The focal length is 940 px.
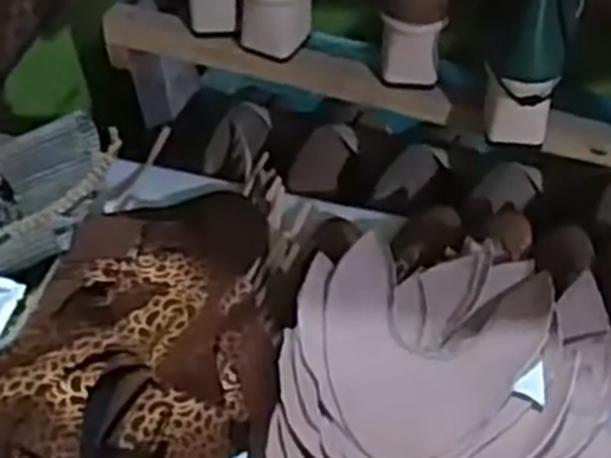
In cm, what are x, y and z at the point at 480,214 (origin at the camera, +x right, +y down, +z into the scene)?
(15.7, -1.3, 83.0)

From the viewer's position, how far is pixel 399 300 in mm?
694

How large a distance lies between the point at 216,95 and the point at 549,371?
596 millimetres

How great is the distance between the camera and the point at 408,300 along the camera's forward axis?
69.2 cm

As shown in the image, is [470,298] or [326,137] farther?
[326,137]

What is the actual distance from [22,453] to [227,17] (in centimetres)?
36.7

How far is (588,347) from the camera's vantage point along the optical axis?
0.645 metres

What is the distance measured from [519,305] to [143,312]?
10.53 inches

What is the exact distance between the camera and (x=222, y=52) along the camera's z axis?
2.605 feet

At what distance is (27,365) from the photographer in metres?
0.648

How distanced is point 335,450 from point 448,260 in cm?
16.3

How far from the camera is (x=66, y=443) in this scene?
63.6 cm

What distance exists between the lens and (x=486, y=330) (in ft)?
2.188

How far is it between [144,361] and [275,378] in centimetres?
10.0

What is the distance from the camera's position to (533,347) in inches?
25.28

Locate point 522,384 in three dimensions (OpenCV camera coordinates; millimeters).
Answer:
(147, 105, 627)

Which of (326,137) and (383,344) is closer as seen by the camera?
(383,344)

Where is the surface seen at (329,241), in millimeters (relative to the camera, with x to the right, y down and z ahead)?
(21, 10, 777)

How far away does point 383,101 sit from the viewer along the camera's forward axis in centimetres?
77.0

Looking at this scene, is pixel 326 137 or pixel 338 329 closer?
pixel 338 329

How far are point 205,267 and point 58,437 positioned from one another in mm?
153
